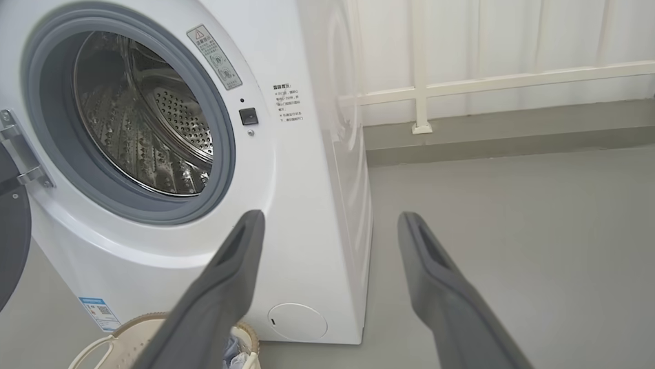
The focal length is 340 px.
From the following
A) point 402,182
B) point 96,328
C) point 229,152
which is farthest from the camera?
point 402,182

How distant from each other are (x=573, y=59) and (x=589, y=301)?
32.19 inches

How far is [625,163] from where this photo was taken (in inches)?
37.26

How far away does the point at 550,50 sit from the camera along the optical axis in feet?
3.470

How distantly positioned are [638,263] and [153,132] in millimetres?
1040

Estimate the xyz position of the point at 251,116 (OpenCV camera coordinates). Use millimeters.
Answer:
(-95, -84, 418)

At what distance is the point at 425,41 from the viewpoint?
107.1cm

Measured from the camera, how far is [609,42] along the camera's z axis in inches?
39.83

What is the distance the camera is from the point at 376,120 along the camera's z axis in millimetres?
1275

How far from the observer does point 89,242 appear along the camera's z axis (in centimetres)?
56.4

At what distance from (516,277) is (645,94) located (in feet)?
3.173

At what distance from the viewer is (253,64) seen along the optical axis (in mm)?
366

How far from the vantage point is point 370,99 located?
45.89 inches

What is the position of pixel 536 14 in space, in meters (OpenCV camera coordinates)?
(0.644, -0.521, 1.014)

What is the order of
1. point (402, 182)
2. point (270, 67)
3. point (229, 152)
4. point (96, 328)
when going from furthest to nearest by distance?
point (402, 182)
point (96, 328)
point (229, 152)
point (270, 67)

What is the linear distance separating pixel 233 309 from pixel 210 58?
0.376 m

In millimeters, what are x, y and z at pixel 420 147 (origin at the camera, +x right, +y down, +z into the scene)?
(308, -123, 1131)

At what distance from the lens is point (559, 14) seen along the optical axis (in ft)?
3.278

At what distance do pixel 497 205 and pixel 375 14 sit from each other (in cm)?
68.9

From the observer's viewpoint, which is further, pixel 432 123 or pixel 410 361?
pixel 432 123

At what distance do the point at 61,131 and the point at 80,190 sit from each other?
9.5 centimetres

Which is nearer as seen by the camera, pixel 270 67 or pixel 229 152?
pixel 270 67

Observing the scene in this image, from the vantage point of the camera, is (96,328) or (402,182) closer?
(96,328)
